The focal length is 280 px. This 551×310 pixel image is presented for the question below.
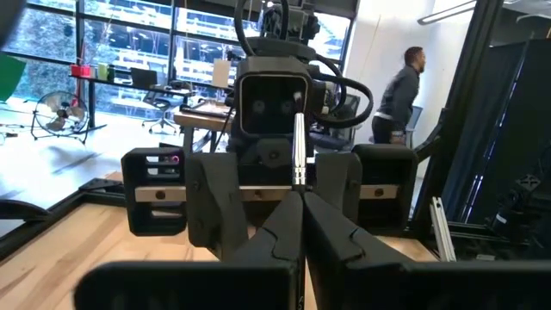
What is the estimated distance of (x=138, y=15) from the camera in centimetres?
361.2

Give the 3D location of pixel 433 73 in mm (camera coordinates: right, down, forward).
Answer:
(2058, -1107, 3645)

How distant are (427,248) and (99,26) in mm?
4424

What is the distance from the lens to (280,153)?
0.183 metres

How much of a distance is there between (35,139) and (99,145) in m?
0.663

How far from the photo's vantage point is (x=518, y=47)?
214.5 centimetres

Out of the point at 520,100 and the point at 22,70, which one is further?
the point at 22,70

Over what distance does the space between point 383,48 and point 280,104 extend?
4.177 meters

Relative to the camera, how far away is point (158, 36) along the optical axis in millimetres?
3673

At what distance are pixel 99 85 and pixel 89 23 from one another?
0.792 metres

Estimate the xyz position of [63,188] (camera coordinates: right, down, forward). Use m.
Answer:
(-1.774, 0.253, 2.287)

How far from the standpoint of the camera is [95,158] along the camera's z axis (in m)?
2.988

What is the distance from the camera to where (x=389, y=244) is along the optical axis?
1.944 ft

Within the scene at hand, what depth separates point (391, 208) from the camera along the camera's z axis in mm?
186

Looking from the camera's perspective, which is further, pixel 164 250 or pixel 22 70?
pixel 22 70

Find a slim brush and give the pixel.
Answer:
(298,148)

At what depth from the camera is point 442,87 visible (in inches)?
140.64

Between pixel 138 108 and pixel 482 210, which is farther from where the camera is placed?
pixel 138 108
